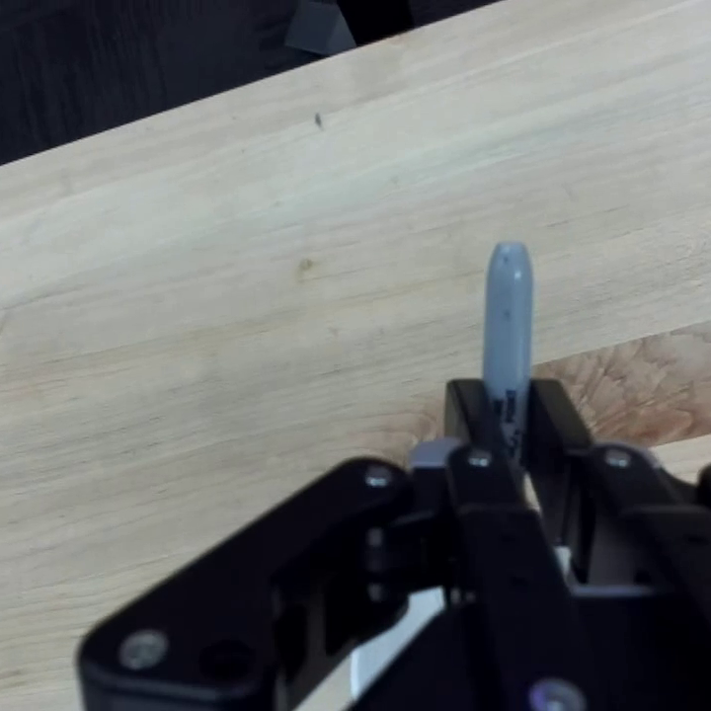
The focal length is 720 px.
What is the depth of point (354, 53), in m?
0.313
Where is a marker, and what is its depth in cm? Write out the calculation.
Pixel: (507, 319)
Edges: (483, 351), (531, 353)
Apparent size = √((531 - 483)² + (353 - 351)²) = 48 px
Real size ≈ 1.1 cm
Depth = focal length · real size / apparent size = 720 · 1.1 / 48 = 16.5 cm
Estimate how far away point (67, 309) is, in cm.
33.0
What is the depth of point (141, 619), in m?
0.088
